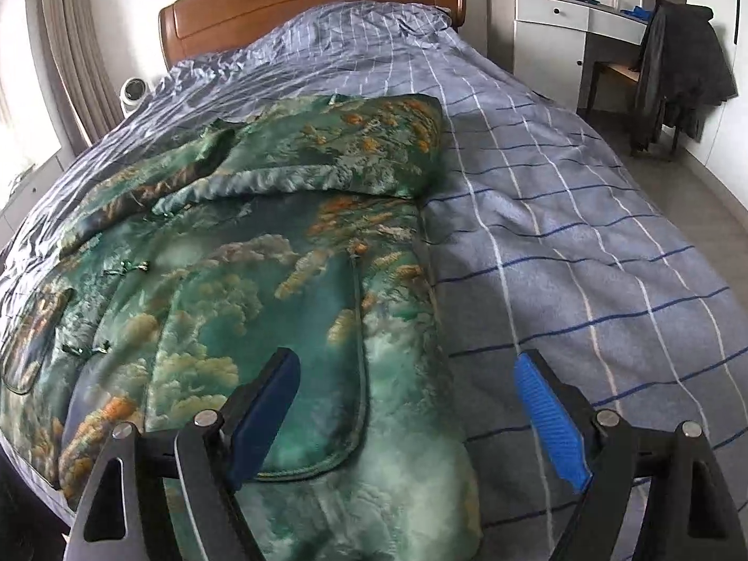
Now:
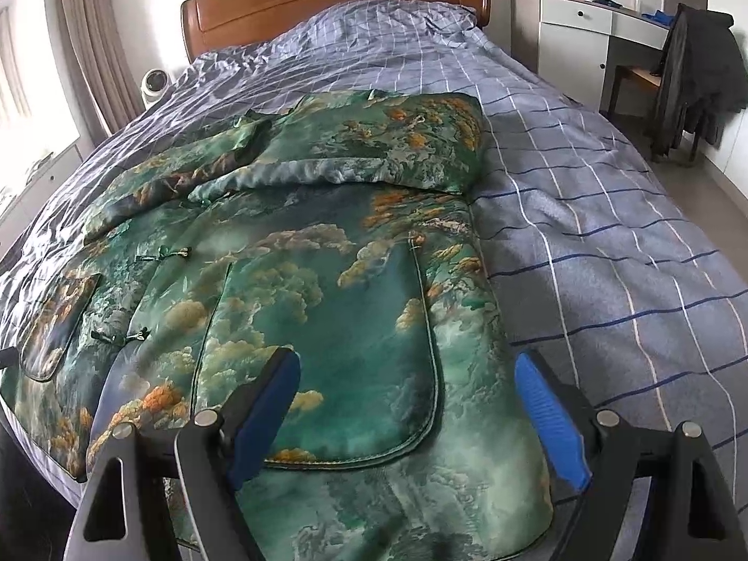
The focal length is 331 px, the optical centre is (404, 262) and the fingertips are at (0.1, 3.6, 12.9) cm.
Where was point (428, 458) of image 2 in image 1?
[353, 474]
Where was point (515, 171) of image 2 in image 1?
[473, 171]
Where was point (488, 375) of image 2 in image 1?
[415, 391]
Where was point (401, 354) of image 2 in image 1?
[330, 367]
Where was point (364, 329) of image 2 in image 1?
[298, 341]
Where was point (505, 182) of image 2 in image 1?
[460, 183]
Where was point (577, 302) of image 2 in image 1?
[527, 309]
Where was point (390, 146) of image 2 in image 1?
[341, 151]
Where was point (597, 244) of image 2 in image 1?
[555, 245]
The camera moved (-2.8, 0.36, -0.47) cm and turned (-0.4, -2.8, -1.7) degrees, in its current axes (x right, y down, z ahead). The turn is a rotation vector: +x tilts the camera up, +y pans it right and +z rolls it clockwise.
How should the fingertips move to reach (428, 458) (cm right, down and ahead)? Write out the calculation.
Match in image 1: (353, 474)
Lens distortion: too large to triangulate
Depth ~ 11.5 cm
Right of the camera ~ 0.9 cm
Down from the camera ~ 7.8 cm
From the fingertips = (right, down, depth) - fingertips = (0.9, 7.8, 11.5) - (0.1, 3.6, 12.9) = (0.8, 4.2, -1.4) cm
Is that point where the fingertips would close? no
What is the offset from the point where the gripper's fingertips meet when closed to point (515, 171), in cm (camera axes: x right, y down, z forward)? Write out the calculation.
Match in image 1: (473, 171)
Lens distortion: too large to triangulate
Depth ~ 32.5 cm
Right of the camera ~ 11.7 cm
Down from the camera ~ -9.6 cm
From the fingertips = (right, down, depth) - fingertips = (11.7, -9.6, 32.5) - (0.1, 3.6, 12.9) = (11.6, -13.2, 19.6) cm
Is that point where the fingertips would close? no
